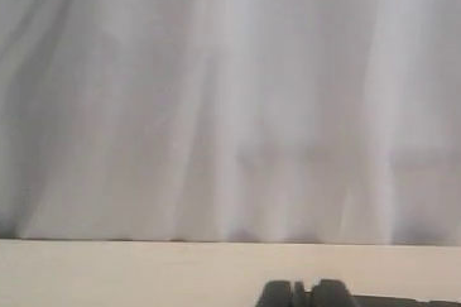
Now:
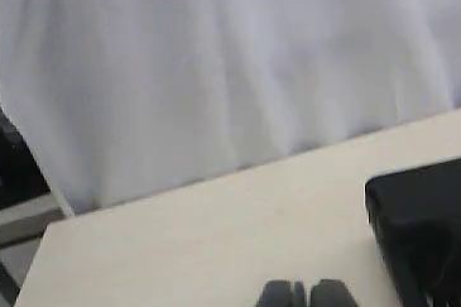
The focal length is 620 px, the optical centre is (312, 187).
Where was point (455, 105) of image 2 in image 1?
[391, 241]
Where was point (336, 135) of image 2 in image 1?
[275, 235]
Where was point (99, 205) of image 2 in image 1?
[17, 234]
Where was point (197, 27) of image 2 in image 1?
[181, 96]
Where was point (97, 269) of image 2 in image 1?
out of view
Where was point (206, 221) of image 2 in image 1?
[126, 282]
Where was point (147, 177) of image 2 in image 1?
[79, 219]
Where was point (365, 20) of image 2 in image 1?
[336, 140]
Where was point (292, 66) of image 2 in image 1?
[257, 159]
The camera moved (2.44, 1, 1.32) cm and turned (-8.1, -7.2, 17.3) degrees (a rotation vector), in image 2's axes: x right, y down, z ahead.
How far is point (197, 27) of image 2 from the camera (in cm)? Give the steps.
Match in image 1: (181, 96)
Lens distortion: small
Corrected for the turn = (181, 96) rotated by (8.1, 7.2, -17.3) degrees = (223, 40)
Disparity in x = 223 - 197 = 26 px
Pixels from centre = 223 - 312 = -89 px
Depth = (focal length · move right - pixels from centre · move ahead) / disparity = (620 · 2.44 - (-89) · 1.32) / 26 = (1512.8 - (-117.48)) / 26 = 1630.28 / 26 = 62.7 cm
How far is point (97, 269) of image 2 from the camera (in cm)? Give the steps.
Match in image 1: out of view, so can't triangulate
Depth by eye ≈ 58.3 cm
